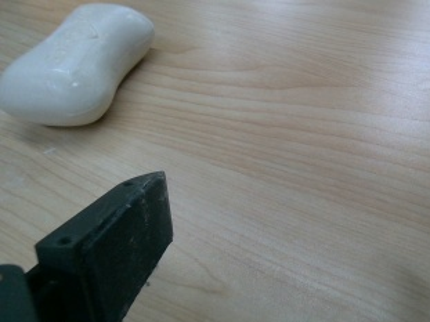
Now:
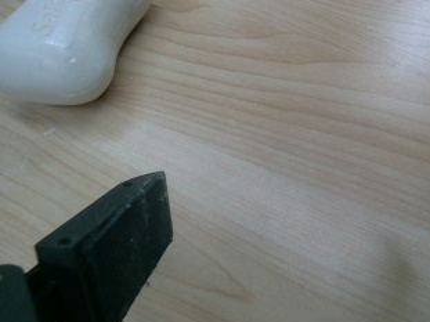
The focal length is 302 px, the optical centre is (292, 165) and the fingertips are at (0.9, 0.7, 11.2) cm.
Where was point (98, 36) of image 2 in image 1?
[101, 66]
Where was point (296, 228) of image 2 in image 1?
[278, 228]
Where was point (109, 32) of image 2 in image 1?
[112, 65]
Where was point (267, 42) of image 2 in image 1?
[252, 73]
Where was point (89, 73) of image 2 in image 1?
[90, 95]
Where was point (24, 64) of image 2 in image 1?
[33, 87]
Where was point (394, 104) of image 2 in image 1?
[369, 118]
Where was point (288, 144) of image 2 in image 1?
[269, 154]
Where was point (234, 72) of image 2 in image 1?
[221, 97]
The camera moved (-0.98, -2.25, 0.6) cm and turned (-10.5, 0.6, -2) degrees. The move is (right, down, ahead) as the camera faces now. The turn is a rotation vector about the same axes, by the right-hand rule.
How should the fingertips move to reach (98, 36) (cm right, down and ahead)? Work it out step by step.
In image 1: (101, 66)
Lens distortion: small
With the camera's turn undone = (101, 66) rotated by (10.5, -0.6, 2) degrees = (85, -9)
Parallax in y = -9 - 36 = -45 px
Pixels from centre = -9 - 165 = -174 px
Depth = (focal length * move down - pixels from centre * move ahead) / parallax = (302 * (-2.25) - (-174) * 0.6) / (-45) = (-679.5 - (-104.4)) / (-45) = -575.1 / (-45) = 12.8 cm
Right of the camera = (x - centre x) * depth / focal length = (98 - 292) * 12.8 / 302 = -8.2 cm
Down from the camera = (y - centre y) * depth / focal length = (36 - 165) * 12.8 / 302 = -5.5 cm
From the fingertips = (right, down, depth) - fingertips = (-8.2, -5.5, 12.8) - (0.9, 0.7, 11.2) = (-9.1, -6.2, 1.6) cm
Is that point where the fingertips would close? no
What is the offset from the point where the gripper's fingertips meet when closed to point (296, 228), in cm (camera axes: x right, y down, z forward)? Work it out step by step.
In image 1: (278, 228)
Lens distortion: small
With the camera's turn undone = (278, 228) rotated by (10.5, -0.6, 2) degrees = (274, 171)
Parallax in y = 171 - 228 = -57 px
Pixels from centre = 171 - 165 = 6 px
Depth = (focal length * move down - pixels from centre * move ahead) / parallax = (302 * (-2.25) - 6 * 0.6) / (-57) = (-679.5 - 3.6) / (-57) = -683.1 / (-57) = 12.0 cm
Right of the camera = (x - centre x) * depth / focal length = (296 - 292) * 12.0 / 302 = 0.2 cm
Down from the camera = (y - centre y) * depth / focal length = (228 - 165) * 12.0 / 302 = 2.5 cm
From the fingertips = (right, down, depth) - fingertips = (0.2, 2.5, 12.0) - (0.9, 0.7, 11.2) = (-0.7, 1.8, 0.8) cm
Is that point where the fingertips would close? no
